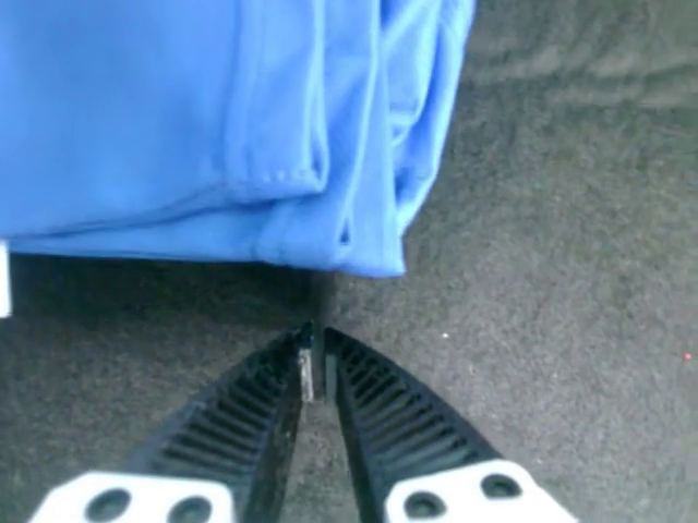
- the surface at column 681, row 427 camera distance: 15.5 cm
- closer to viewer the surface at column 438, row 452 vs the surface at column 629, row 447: The surface at column 438, row 452
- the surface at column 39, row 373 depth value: 14.6 cm
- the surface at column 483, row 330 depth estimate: 14.8 cm
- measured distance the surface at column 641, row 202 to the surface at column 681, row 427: 7.3 cm
